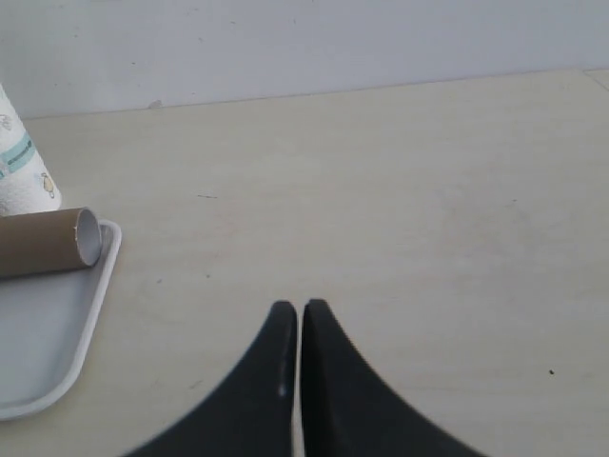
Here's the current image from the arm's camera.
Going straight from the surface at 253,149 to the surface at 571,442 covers forty-one centimetres.
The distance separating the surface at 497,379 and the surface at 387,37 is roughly forty-six centimetres.
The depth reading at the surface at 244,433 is six centimetres.
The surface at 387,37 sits sixty-one centimetres from the camera.
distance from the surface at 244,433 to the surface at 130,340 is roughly thirty centimetres
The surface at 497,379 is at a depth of twenty-eight centimetres.
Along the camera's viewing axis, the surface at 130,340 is thirty-three centimetres out.
